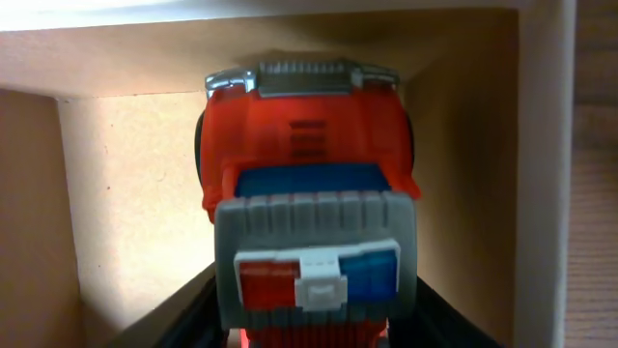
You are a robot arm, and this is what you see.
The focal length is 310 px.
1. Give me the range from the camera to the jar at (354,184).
No jar visible.
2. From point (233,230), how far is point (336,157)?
3 centimetres.
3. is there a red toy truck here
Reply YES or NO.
YES.
